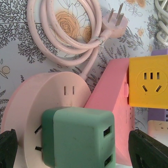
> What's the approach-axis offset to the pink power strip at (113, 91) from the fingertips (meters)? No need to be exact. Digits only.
0.07
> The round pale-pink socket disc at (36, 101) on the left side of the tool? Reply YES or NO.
YES
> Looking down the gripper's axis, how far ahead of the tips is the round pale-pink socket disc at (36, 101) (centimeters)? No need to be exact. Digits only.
2
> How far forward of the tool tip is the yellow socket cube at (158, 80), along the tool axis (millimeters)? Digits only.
80
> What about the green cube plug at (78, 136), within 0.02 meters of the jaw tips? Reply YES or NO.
YES
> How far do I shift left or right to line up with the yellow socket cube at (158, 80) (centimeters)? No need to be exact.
9 right
